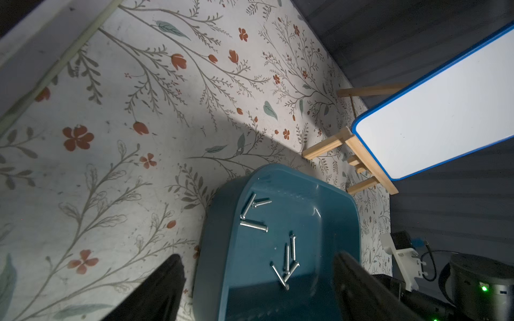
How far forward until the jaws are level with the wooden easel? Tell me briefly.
Something like 0.180 m.

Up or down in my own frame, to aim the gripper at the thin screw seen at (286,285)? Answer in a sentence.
To aim directly at the thin screw seen at (286,285), the end effector must shift, in its own frame, down.

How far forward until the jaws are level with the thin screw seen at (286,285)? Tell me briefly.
Something like 0.077 m.

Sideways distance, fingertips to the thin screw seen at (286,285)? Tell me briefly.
Around 0.039 m to the right.

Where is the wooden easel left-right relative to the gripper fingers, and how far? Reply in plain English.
0.161 m to the right to line up with the wooden easel.

